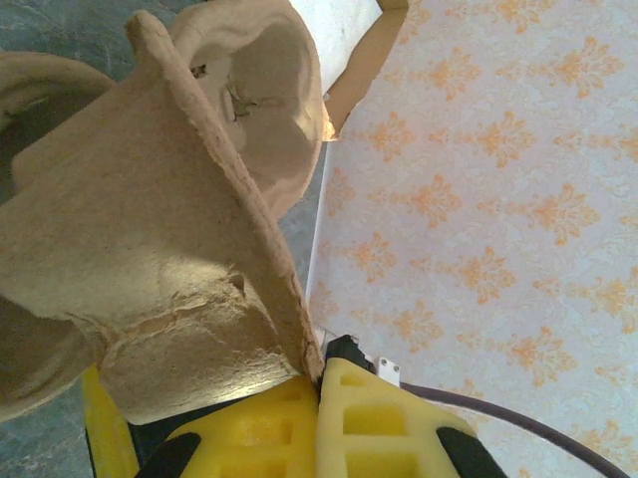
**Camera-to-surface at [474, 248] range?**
417 mm

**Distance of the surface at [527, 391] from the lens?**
389 mm

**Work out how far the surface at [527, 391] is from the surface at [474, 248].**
152 mm

